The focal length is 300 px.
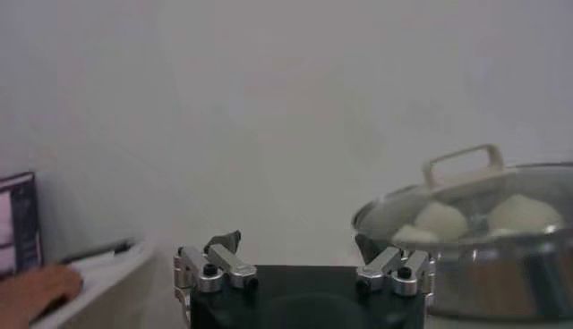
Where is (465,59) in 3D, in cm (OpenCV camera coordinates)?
(37.3, -22.4, 61.4)

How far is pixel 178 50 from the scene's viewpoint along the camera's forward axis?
0.684 metres

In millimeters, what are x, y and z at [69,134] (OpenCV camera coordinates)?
(-529, -76, 706)

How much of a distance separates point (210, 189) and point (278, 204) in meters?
0.164

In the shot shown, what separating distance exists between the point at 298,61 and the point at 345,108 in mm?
150

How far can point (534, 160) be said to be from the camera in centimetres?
62.0

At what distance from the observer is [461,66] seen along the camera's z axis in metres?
0.617

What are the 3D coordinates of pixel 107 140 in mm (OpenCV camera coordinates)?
(-432, -60, 701)

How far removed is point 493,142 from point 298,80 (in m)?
0.444

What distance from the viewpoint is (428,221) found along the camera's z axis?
43.3cm

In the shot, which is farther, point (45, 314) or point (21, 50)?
point (21, 50)

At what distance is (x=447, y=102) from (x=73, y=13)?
88.7 cm

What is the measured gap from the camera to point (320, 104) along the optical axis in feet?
2.183

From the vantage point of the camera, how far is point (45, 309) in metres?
0.412

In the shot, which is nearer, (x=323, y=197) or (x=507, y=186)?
(x=507, y=186)

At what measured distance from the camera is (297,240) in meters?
0.684

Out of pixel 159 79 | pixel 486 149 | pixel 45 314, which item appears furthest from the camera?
pixel 159 79

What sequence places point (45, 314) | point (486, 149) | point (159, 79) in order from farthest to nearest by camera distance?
point (159, 79) → point (486, 149) → point (45, 314)

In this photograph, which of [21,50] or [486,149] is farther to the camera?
[21,50]

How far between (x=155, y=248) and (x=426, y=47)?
76.0 cm

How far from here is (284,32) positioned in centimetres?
66.1

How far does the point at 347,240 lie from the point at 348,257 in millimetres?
40

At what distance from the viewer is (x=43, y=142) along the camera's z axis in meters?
0.711
